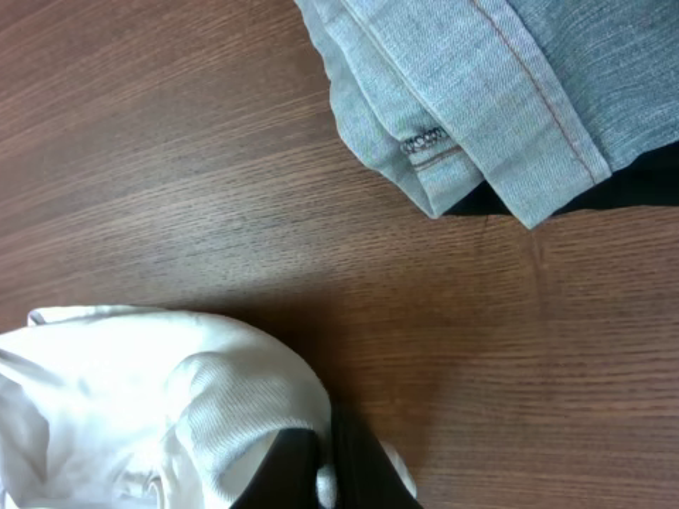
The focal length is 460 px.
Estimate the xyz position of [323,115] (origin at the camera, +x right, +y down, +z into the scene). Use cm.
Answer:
(-0.8, -7.0, 23.0)

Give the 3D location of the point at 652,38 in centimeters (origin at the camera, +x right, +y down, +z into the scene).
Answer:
(9.0, -6.2, 13.1)

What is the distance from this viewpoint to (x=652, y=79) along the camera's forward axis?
5.45 inches

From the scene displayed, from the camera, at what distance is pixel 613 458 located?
0.200 metres

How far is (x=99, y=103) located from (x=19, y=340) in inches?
7.56

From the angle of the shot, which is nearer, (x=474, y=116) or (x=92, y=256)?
(x=474, y=116)

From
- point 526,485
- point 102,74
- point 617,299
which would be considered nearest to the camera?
point 617,299

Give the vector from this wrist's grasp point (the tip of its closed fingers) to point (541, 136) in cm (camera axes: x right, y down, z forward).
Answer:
(6.7, -7.3, 5.4)

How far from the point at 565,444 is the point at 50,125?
0.356 meters

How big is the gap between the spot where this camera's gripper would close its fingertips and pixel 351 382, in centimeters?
15.1

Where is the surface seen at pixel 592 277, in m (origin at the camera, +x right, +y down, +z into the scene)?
(0.107, 0.010, 0.194)

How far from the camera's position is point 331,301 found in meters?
0.241

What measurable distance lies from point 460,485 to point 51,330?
0.287m

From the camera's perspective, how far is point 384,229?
226 mm

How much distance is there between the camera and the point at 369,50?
15.4 centimetres

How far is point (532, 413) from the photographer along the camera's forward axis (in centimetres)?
21.0

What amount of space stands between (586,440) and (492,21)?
0.178m

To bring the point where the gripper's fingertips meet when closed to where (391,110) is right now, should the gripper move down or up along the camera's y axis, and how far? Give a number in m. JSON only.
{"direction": "up", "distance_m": 0.083}

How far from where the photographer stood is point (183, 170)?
26.6cm

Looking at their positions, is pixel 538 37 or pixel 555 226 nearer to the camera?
pixel 538 37

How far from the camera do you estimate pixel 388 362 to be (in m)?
0.233

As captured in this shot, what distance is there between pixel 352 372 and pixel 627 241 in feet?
0.460

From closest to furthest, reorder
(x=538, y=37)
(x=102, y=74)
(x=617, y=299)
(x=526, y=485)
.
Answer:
(x=538, y=37) → (x=617, y=299) → (x=526, y=485) → (x=102, y=74)

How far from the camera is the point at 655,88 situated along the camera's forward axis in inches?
5.50

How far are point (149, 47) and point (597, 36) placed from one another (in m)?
0.236

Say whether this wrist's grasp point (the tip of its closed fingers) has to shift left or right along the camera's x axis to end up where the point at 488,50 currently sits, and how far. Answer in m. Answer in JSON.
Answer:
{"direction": "right", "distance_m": 0.046}

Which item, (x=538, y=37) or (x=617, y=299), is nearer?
(x=538, y=37)
